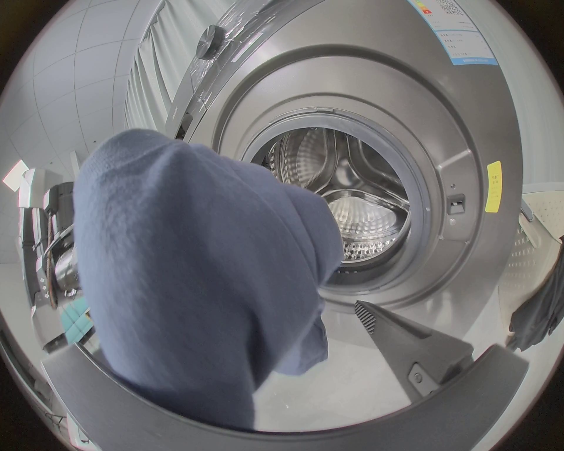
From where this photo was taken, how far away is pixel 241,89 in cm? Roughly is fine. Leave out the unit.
16
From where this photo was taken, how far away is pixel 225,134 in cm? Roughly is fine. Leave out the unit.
23
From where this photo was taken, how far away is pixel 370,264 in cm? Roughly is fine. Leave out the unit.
28
